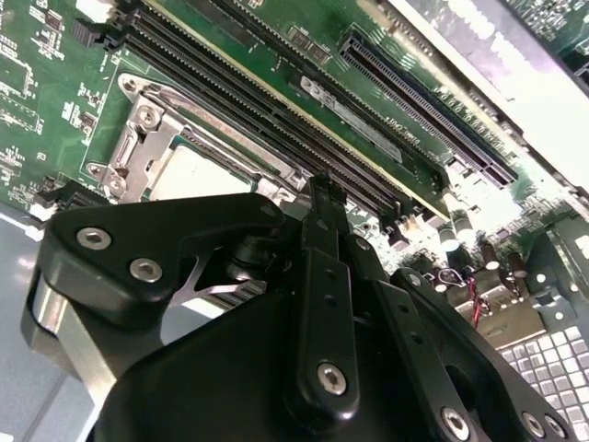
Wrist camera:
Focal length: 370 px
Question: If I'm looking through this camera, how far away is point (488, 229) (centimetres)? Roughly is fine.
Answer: 18 centimetres

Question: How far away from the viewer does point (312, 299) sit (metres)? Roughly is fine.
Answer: 0.08 metres

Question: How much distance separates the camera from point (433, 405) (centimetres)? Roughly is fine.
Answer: 6 centimetres

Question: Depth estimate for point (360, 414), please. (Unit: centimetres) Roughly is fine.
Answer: 7 centimetres

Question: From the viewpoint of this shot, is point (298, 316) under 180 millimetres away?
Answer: yes

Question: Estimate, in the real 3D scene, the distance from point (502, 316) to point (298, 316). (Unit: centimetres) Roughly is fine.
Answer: 16 centimetres

